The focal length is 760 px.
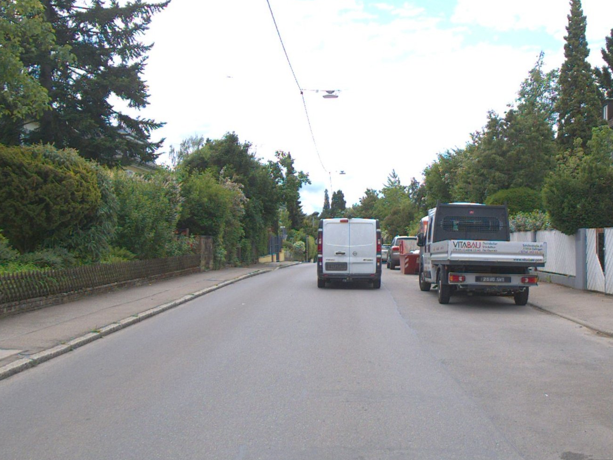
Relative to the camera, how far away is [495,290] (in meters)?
17.2

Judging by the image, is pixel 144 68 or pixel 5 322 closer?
pixel 5 322

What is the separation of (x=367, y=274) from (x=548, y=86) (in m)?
31.7

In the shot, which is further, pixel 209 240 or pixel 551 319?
pixel 209 240

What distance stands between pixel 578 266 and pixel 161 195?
1277cm

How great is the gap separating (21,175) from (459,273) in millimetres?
9829

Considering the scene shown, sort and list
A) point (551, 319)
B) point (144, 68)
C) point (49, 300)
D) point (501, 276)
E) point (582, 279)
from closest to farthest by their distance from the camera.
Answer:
point (551, 319) → point (49, 300) → point (501, 276) → point (582, 279) → point (144, 68)

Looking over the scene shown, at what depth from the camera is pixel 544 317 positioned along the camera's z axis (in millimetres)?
13767

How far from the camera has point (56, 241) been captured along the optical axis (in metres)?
17.8

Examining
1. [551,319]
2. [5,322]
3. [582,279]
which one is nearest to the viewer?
[5,322]

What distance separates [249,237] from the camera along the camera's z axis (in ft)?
145

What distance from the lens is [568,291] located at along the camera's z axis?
18.3 m

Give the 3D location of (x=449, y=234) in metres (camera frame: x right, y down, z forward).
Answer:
(3.64, 0.12, 19.06)

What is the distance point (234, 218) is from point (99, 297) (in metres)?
19.8

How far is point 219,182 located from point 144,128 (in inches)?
255

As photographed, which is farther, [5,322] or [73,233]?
[73,233]

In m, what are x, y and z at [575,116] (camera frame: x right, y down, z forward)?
(13.27, -5.36, 36.53)

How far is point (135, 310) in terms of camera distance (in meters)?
14.6

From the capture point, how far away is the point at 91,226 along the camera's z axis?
726 inches

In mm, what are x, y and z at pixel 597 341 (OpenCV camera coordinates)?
(4262, 1551, 10784)

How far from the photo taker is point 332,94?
26229mm

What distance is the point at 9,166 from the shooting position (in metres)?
17.3

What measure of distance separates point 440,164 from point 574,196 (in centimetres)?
2259
